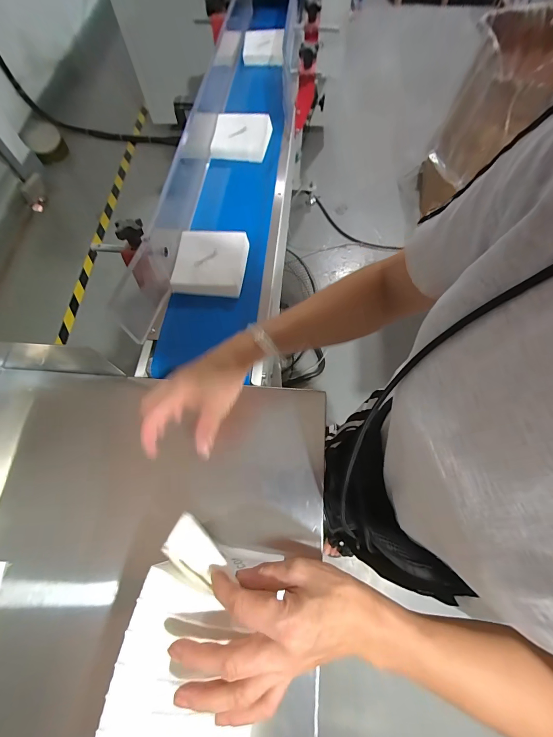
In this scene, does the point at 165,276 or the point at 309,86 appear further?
the point at 309,86

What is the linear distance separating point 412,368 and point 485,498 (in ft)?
0.328

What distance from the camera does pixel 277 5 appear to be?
0.967 metres

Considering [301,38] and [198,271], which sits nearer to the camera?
[198,271]

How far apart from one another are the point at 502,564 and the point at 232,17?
1.203 m

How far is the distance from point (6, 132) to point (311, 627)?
2.556 meters

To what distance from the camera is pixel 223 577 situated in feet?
0.839

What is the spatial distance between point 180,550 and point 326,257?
151.9 cm

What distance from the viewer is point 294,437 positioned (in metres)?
0.429

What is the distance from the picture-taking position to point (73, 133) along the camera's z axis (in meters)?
1.937

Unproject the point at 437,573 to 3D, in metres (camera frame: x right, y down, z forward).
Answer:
(0.168, 0.215, 0.323)

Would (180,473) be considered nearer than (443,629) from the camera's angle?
No

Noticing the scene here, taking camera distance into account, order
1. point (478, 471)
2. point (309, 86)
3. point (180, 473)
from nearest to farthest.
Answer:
point (478, 471) → point (180, 473) → point (309, 86)

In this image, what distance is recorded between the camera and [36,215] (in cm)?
177.5

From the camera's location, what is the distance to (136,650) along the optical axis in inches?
9.75

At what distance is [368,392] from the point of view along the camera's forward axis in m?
1.363

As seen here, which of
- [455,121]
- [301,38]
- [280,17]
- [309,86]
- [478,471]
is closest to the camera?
[478,471]

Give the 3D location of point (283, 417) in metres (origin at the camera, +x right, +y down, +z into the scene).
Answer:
(0.010, 0.069, 0.435)

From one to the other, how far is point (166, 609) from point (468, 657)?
240 mm

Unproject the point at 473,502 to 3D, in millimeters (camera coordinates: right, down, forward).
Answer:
(129, 88, 202)

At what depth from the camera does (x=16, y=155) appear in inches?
68.04

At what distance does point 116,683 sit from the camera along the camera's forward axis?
0.788ft

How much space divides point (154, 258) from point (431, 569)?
56.4 centimetres
